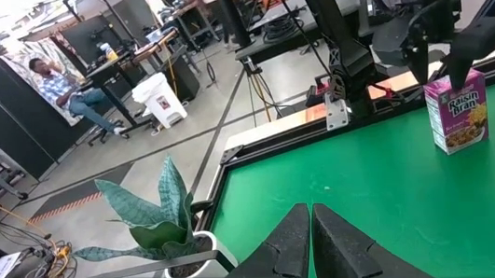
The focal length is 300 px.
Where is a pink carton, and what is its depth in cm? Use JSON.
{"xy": [457, 108], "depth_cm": 46.1}
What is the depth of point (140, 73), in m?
4.322
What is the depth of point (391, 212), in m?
0.472
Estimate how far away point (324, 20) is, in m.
0.564
